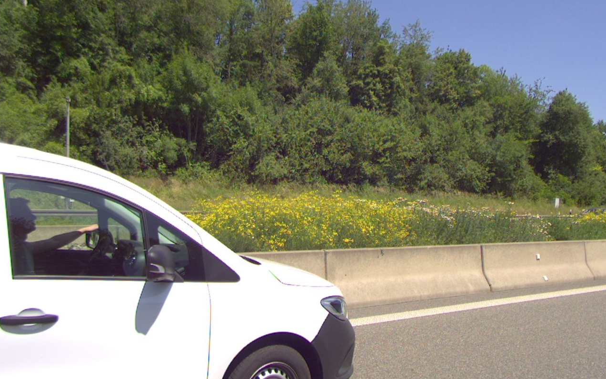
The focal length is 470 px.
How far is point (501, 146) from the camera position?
174 ft

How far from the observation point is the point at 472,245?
340 inches

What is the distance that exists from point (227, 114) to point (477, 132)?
30597 mm

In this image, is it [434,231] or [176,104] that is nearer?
[434,231]

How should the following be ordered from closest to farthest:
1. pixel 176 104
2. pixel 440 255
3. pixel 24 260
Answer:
pixel 24 260
pixel 440 255
pixel 176 104

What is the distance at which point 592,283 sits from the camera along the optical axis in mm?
9474

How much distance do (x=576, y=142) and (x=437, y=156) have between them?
24.8 meters

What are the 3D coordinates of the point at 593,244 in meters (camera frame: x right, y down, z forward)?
(6.64, 1.21, 10.97)

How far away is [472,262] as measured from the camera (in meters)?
8.57

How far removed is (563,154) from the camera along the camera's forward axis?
63.8 meters

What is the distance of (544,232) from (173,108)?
28693 mm

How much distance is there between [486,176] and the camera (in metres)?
54.6

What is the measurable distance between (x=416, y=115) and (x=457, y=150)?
17.5ft

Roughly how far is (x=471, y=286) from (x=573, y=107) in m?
64.6

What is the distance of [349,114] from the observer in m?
43.0

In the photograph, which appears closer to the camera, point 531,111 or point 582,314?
point 582,314

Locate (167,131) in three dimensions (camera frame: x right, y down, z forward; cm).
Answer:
(-1056, -432, 3617)

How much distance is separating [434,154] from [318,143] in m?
14.9

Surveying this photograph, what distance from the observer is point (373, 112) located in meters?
40.3

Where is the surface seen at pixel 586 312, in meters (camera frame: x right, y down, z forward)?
(4.11, 1.71, 6.90)

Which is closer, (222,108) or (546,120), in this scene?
(222,108)

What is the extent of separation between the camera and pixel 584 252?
10669 mm

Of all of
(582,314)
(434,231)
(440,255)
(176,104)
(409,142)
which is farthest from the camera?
(409,142)
